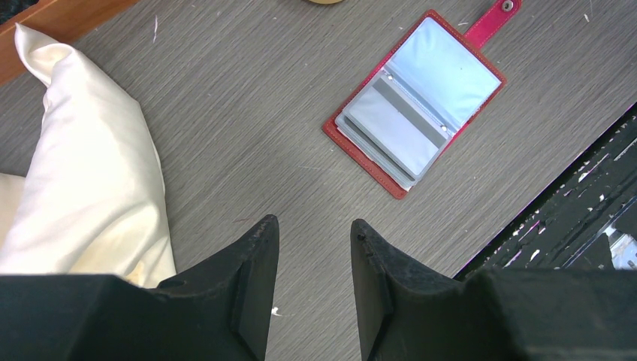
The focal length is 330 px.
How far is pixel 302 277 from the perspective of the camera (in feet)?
1.04

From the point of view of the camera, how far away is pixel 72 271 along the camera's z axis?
0.769 ft

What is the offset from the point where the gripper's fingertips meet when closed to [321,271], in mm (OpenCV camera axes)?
(5, 69, 167)

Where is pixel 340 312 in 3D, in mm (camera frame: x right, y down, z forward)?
(22, 127, 318)

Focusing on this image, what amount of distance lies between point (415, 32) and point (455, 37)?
40 millimetres

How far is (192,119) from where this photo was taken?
30.9cm

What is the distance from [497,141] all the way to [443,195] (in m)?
0.08

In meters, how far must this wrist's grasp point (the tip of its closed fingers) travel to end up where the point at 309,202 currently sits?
0.17

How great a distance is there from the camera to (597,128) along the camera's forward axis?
32.1 centimetres

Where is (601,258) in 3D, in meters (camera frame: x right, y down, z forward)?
(0.279, 0.075, 0.316)

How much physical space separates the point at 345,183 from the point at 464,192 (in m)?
0.12

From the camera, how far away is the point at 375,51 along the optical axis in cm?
31.2

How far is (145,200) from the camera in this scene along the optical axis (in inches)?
10.03

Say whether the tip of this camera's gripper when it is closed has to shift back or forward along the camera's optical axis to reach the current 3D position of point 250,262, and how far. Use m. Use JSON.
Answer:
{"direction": "back", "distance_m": 0.060}

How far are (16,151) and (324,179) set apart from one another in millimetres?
292

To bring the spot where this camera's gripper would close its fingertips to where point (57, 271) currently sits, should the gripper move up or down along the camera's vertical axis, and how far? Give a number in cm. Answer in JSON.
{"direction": "down", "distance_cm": 4.3}

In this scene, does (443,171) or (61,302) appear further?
(443,171)

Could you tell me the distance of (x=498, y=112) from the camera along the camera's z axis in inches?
12.50

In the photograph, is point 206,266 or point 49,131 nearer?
point 206,266

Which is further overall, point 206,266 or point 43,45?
point 43,45

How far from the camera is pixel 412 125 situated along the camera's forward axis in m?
0.30

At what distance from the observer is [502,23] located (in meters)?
0.31

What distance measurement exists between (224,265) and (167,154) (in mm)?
257

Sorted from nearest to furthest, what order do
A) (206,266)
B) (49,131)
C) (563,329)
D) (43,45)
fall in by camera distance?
1. (563,329)
2. (206,266)
3. (49,131)
4. (43,45)

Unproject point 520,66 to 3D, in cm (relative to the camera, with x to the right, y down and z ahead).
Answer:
(20.0, -11.4, 31.7)

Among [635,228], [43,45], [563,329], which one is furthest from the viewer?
[635,228]

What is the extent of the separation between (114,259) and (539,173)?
39.0 centimetres
